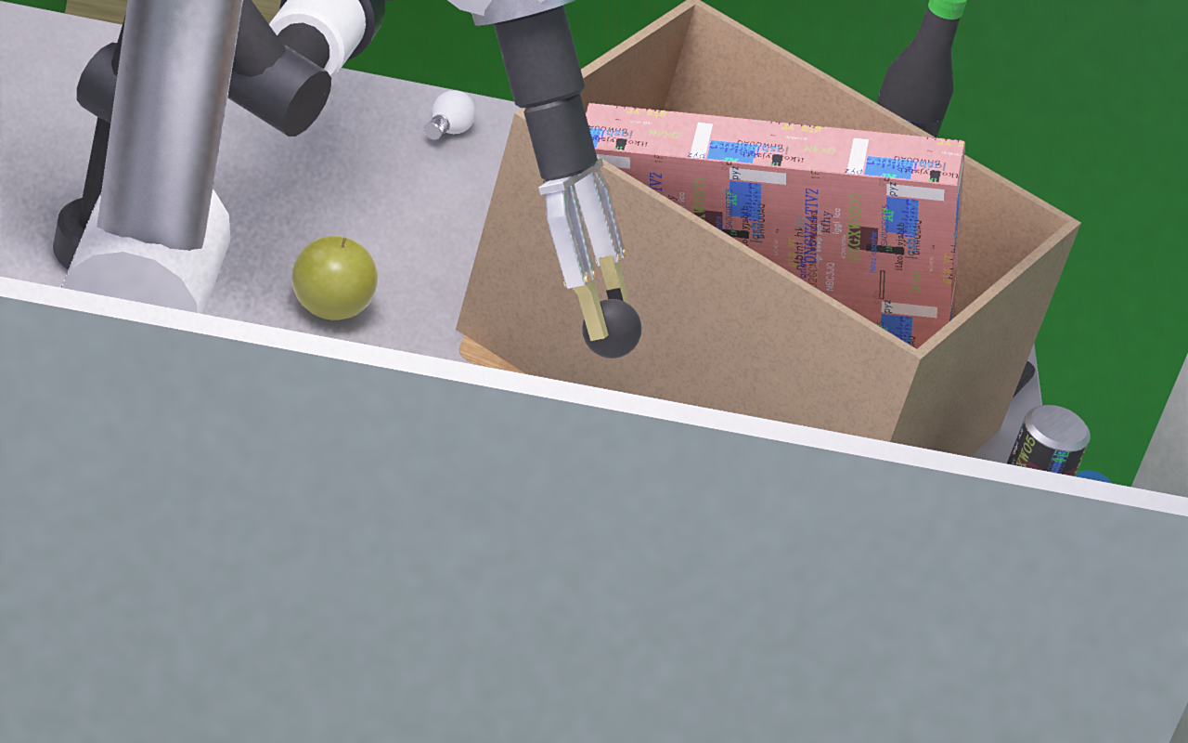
Q: Need depth of the bulb at pixel x=450, y=114 from the camera. No need to be exact. Reply in plain English.
A: About 11 ft.
Q: I'm trying to tell which is farther from the camera, the point at x=1136, y=354 or the ball at pixel x=618, y=330. Reply in plain English.
A: The point at x=1136, y=354 is the more distant one.
Q: Which object has the greater depth, the point at x=600, y=364 or the point at x=497, y=89? Reply in plain English.
A: That's the point at x=497, y=89.
